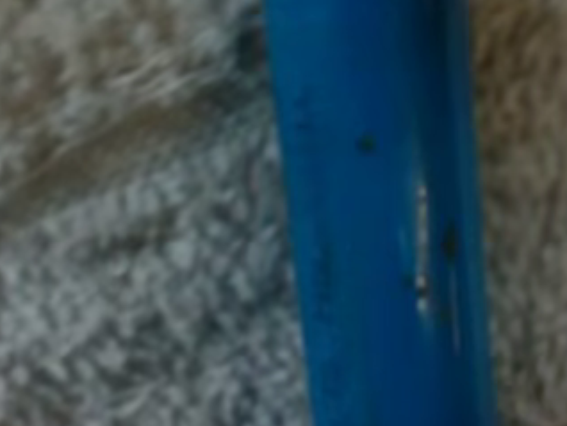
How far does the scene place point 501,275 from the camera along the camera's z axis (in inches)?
4.15

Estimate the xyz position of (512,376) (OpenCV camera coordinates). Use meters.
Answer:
(0.023, 0.017, 0.108)

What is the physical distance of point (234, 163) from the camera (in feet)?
0.338

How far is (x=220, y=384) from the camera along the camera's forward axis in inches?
4.24

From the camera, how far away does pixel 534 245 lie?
105mm

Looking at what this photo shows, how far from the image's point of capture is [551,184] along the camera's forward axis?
0.103 m

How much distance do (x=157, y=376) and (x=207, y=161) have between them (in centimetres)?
2.2

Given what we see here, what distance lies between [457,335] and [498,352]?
33 mm

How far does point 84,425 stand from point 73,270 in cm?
1.6

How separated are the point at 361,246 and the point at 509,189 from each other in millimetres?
33

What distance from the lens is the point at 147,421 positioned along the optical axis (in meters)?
0.109

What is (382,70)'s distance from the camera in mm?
72

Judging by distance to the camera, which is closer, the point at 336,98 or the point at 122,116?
the point at 336,98

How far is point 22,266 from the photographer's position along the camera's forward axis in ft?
0.347

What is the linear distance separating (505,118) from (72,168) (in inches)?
1.61

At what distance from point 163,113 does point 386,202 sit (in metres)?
0.035

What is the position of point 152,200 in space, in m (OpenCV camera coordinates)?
(-0.012, -0.001, 0.104)

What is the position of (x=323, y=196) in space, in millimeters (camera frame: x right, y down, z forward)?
(3, -1, 76)

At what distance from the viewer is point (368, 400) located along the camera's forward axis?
0.253ft

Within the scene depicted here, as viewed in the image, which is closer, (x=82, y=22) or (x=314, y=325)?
(x=314, y=325)

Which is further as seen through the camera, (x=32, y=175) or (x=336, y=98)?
(x=32, y=175)
